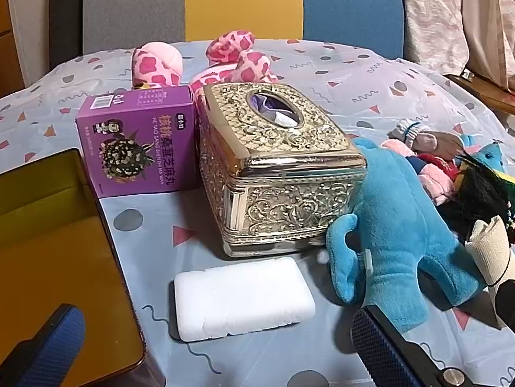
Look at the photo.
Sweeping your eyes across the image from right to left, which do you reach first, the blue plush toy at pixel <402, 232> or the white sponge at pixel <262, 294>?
the blue plush toy
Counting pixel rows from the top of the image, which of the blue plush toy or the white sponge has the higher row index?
the white sponge
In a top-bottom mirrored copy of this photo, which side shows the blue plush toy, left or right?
right
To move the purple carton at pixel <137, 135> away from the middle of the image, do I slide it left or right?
left
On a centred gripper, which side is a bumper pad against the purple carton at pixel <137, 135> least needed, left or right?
right
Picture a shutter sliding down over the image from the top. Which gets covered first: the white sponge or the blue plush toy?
the blue plush toy
